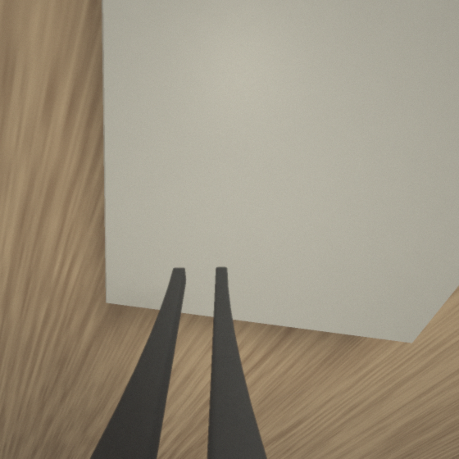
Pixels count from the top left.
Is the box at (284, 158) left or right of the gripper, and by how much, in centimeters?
3.4cm right

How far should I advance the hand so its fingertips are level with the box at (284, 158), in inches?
1.7in

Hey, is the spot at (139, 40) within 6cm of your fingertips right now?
Nope

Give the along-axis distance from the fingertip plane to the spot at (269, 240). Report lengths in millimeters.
43mm

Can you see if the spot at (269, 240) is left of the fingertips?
Nope

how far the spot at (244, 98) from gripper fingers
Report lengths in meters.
0.068m

